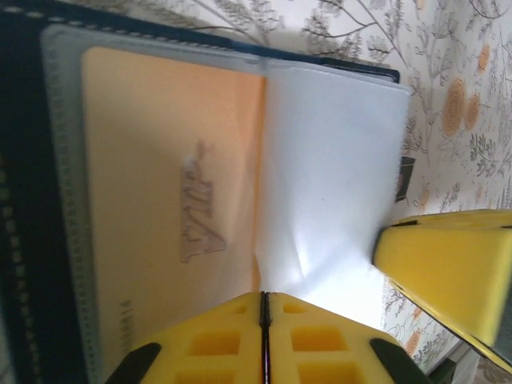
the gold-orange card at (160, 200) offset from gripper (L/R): left: 3 cm
